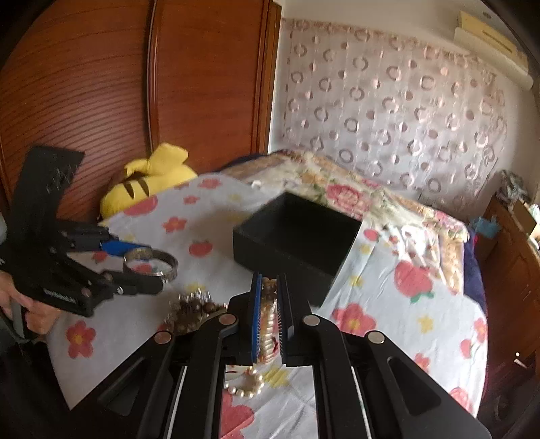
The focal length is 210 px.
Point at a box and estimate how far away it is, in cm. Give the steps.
Pixel: (295, 236)
Opposite edges: (248, 218), (340, 266)
Size in the image = sqrt((340 - 248)**2 + (266 - 218)**2) = 104 px
Real size ~ 14.3 cm
Distance = focal length * real size / size in the image = 210 * 14.3 / 104 = 28.9 cm
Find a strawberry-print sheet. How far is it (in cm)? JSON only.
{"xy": [379, 290], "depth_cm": 24.6}
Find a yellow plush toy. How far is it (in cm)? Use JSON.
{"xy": [164, 171], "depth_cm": 64.4}
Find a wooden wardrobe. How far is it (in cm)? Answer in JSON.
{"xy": [145, 98], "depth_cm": 62.1}
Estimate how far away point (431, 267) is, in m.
0.612
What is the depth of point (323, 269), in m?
0.268
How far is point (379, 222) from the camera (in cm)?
86.5
